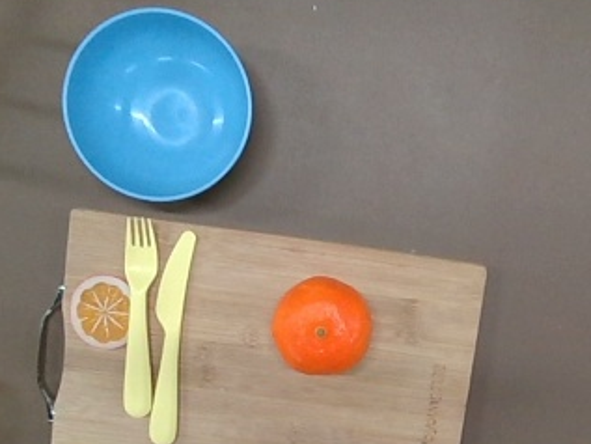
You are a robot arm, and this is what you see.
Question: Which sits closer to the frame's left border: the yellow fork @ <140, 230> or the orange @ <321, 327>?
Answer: The yellow fork.

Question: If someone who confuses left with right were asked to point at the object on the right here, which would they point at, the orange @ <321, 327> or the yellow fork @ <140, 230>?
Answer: The yellow fork.

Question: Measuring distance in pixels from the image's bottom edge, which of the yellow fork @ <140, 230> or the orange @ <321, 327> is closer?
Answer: The orange.

